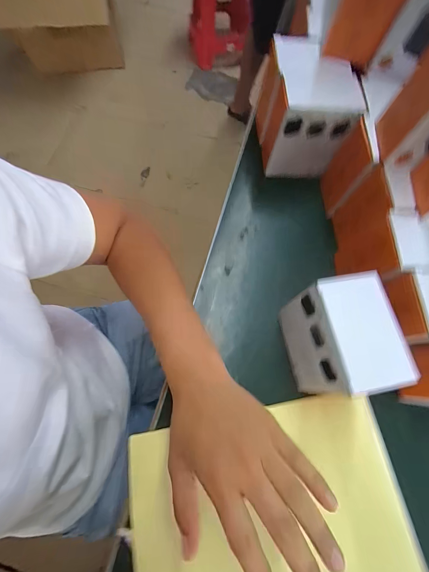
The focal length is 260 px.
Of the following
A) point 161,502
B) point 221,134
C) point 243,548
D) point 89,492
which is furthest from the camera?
point 221,134

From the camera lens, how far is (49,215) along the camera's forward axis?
0.23 metres

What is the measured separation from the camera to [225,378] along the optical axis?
0.24 m

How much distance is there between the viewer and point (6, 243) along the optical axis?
19.6 cm

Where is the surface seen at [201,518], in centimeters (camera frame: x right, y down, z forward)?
(-1.3, 23.4, 26.0)

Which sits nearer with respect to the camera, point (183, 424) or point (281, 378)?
point (183, 424)

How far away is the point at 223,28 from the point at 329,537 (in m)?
1.86

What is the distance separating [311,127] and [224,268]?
0.21 metres

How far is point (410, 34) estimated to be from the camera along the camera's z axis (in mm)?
290

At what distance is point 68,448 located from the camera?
1.070 feet

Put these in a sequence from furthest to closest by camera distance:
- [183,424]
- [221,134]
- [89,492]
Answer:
[221,134] > [89,492] > [183,424]

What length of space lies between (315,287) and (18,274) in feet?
0.83

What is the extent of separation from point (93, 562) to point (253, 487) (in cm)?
48.0

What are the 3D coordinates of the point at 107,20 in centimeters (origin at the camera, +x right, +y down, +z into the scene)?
(-43.2, -107.4, 104.0)

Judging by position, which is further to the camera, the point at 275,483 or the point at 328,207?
the point at 328,207

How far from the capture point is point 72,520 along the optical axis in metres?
0.38

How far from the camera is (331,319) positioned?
0.769 ft

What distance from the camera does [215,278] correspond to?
349mm

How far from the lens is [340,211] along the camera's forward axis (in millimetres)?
356

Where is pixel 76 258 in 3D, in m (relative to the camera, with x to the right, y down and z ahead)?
(-0.138, -0.028, 0.257)

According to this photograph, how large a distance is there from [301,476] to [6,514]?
0.27 metres

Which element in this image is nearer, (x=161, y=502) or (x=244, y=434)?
(x=244, y=434)

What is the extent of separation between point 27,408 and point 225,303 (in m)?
0.24
